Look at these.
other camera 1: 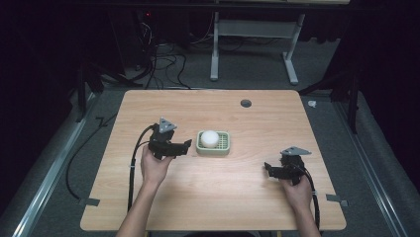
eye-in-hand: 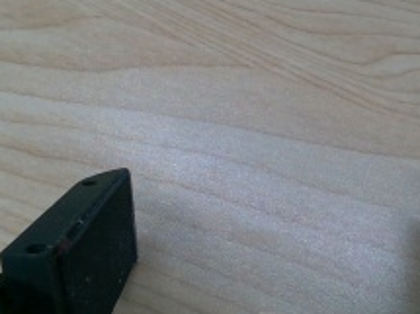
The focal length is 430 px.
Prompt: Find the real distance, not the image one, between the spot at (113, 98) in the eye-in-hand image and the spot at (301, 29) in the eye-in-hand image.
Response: 6.3 cm

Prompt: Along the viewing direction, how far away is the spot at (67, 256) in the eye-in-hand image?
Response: 6.4 cm

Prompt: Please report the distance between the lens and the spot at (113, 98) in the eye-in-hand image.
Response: 13.0 cm

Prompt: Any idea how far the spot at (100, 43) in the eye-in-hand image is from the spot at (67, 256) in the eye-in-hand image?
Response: 9.3 cm

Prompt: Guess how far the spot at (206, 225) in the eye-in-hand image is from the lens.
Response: 10.7 cm

